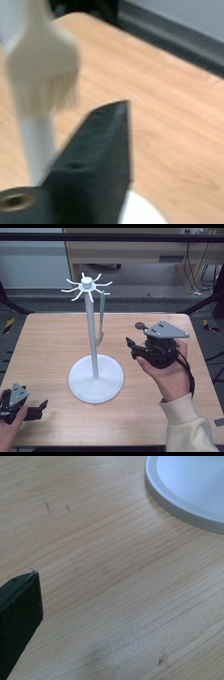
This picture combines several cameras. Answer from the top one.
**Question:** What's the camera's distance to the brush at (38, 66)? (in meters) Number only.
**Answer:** 0.199

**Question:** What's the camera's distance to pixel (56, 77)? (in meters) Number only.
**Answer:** 0.207

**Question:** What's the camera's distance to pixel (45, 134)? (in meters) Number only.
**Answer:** 0.231

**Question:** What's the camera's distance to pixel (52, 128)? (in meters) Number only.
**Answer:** 0.234

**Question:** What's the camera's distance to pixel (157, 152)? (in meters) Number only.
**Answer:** 0.470

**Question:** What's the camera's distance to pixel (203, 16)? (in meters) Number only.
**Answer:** 1.629

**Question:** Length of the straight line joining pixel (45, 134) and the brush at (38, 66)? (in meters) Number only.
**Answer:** 0.047

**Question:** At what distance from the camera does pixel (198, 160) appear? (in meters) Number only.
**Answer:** 0.458

